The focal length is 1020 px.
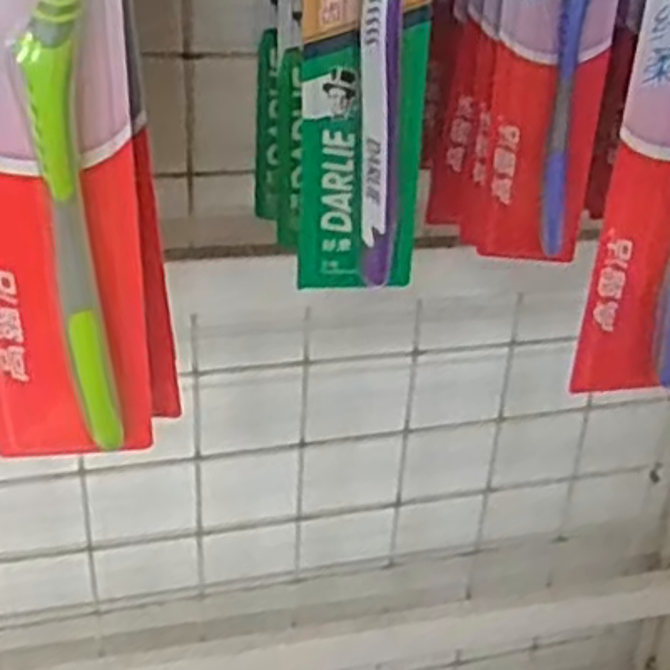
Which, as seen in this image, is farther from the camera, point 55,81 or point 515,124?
point 515,124

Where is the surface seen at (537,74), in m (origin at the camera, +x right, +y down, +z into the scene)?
(0.076, -0.099, 0.377)

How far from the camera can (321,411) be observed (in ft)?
2.263

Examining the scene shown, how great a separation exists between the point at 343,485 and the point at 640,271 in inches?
17.01

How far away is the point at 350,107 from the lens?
1.145ft

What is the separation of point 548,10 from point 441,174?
0.321 feet

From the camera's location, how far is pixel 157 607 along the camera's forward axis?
0.684m

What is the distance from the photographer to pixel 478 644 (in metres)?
0.742

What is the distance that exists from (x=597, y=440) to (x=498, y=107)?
16.32 inches

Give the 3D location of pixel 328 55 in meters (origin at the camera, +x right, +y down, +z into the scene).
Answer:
(-0.002, -0.093, 0.339)

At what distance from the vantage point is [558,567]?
750mm

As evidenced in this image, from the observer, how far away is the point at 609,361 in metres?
0.328

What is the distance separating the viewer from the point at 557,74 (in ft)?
1.218

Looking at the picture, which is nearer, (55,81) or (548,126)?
(55,81)

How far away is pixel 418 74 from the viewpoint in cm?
34.1

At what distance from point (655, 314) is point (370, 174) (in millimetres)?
111

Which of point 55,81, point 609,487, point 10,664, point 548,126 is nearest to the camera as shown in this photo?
point 55,81

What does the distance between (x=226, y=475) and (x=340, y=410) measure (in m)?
0.098

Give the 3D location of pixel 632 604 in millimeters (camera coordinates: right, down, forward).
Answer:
(209, 189, 709)

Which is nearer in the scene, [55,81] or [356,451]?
[55,81]

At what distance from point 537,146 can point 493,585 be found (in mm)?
433

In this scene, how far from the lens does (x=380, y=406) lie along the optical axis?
673 mm

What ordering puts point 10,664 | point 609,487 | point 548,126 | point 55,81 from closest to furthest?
point 55,81, point 548,126, point 10,664, point 609,487
